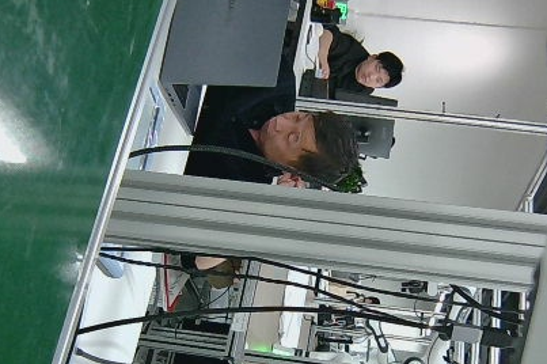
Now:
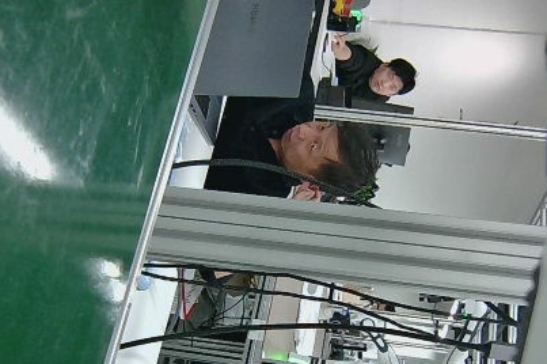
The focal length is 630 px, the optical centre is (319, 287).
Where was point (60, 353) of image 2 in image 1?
[9, 332]
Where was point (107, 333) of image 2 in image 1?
[62, 314]
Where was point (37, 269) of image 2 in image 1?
out of view
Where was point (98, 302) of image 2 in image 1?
[51, 282]
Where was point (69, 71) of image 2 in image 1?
[15, 51]
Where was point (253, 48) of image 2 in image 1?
[230, 37]
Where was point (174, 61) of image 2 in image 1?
[132, 46]
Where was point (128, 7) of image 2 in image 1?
out of view
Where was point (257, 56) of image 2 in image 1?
[234, 45]
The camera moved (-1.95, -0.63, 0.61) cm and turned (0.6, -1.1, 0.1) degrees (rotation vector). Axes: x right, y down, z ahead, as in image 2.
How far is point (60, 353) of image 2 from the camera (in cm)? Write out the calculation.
Match in image 1: (9, 332)
Lens distortion: small
Corrected for the turn = (9, 332) rotated by (-0.6, 1.1, -0.1) degrees = (24, 339)
Shift in x = 24 − 60 = -36 px
Pixels from centre = 24 − 319 = -295 px
Depth = (focal length × move right − pixels from centre × move ahead) / shift = (630 × (-1.95) − (-295) × 0.61) / (-36) = (-1228.5 − (-179.95)) / (-36) = -1048.55 / (-36) = 29.1 cm
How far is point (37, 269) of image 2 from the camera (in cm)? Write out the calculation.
Match in image 1: out of view, so can't triangulate
Depth ≈ 25.7 cm
